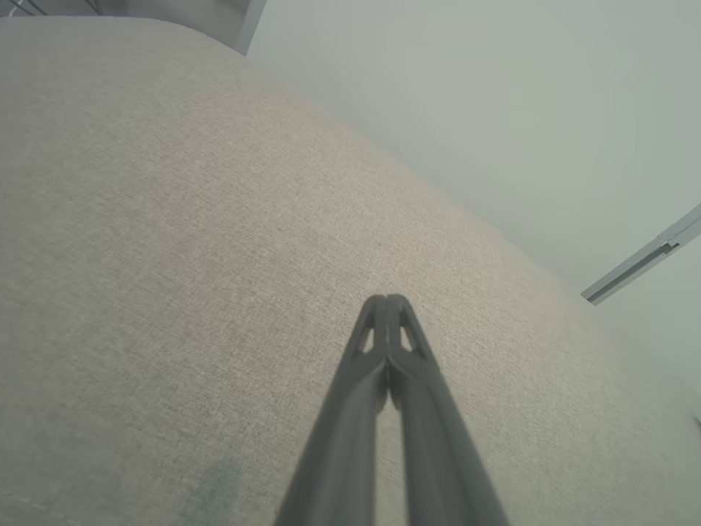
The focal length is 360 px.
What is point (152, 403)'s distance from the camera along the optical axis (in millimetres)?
163

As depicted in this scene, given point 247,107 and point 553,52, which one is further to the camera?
point 553,52

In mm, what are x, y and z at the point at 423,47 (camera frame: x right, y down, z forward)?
(130, -392, 629)

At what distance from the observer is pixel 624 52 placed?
1.776 ft

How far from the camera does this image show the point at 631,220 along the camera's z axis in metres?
0.714

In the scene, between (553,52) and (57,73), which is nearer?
(57,73)

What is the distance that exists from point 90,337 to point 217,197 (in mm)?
114

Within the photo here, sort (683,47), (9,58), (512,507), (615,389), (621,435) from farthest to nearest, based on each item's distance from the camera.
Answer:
(683,47), (615,389), (621,435), (9,58), (512,507)

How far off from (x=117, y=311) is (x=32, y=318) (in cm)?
3.0

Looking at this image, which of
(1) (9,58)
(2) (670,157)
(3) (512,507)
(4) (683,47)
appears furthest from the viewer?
(2) (670,157)

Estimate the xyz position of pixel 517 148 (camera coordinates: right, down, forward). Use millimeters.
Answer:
(334, -230, 686)

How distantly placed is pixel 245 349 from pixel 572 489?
0.240 meters

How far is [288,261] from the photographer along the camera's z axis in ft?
0.789

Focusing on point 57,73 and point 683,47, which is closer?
point 57,73

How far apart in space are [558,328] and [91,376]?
39.2 centimetres

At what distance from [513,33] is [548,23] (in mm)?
57

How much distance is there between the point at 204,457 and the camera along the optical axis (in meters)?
0.161

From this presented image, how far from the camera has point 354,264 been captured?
26.9 cm

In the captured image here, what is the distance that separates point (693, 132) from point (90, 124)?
0.882m

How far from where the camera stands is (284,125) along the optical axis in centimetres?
36.5

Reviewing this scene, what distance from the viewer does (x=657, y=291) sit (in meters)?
0.790

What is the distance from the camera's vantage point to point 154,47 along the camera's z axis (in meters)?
0.351

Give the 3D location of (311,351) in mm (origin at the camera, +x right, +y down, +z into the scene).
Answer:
(-22, 50, 209)
